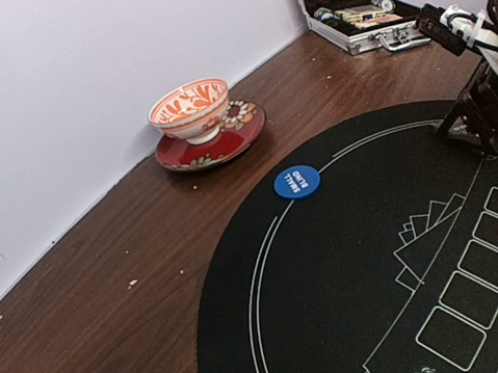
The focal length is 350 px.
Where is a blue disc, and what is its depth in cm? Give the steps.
Position in the image: (297, 182)
Opposite edges: (274, 182), (319, 182)
Size in pixels = 319 - 274 = 45 px
True size ≈ 4.7 cm
Depth = focal length × true size / size in pixels = 350 × 4.7 / 45 = 36.6 cm
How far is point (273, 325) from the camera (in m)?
0.26
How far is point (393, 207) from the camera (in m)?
0.28
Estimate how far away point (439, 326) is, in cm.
20.1
